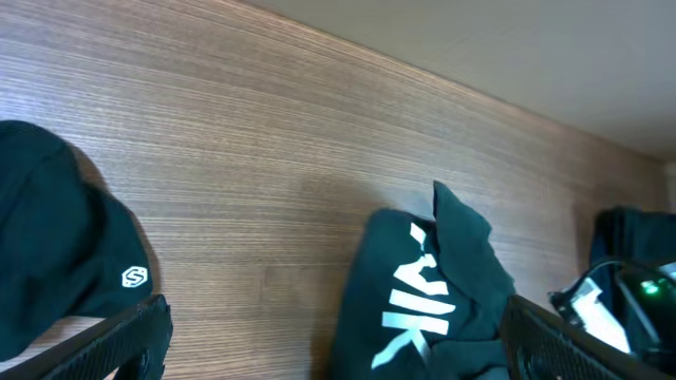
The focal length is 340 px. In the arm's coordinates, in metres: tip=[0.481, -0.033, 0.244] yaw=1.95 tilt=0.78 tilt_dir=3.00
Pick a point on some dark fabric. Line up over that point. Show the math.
Dark fabric: pixel (71, 247)
Where the gripper would land: (214, 273)
Error right in the picture ~ -0.107 m
Error up in the picture ~ 0.020 m
Picture right, in the arm's axes = (cos(yaw), sin(yaw)) = (cos(1.95), sin(1.95)) = (-0.370, 0.929)
Picture up, in the arm's axes = (-sin(yaw), cos(yaw)) = (-0.929, -0.370)
Move = error right * picture right + error up * picture up = -0.107 * (-0.370, 0.929) + 0.020 * (-0.929, -0.370) = (0.021, -0.107) m
Target = tip + move = (0.481, -0.033) + (0.021, -0.107) = (0.502, -0.140) m
Distance to move = sqrt(0.021**2 + (-0.107)**2) = 0.109 m
Lined up already (within 0.02 m)? 0.109 >= 0.02, so no
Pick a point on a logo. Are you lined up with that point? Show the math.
Logo: pixel (134, 276)
Where the gripper would land: (214, 273)
Error right in the picture ~ -0.065 m
Error up in the picture ~ -0.001 m
Picture right, in the arm's axes = (cos(yaw), sin(yaw)) = (cos(1.95), sin(1.95)) = (-0.370, 0.929)
Picture up, in the arm's axes = (-sin(yaw), cos(yaw)) = (-0.929, -0.370)
Move = error right * picture right + error up * picture up = -0.065 * (-0.370, 0.929) + (-0.001) * (-0.929, -0.370) = (0.025, -0.060) m
Target = tip + move = (0.481, -0.033) + (0.025, -0.060) = (0.506, -0.093) m
Distance to move = sqrt(0.025**2 + (-0.060)**2) = 0.065 m
Lined up (within 0.02 m)? 0.065 >= 0.02, so no
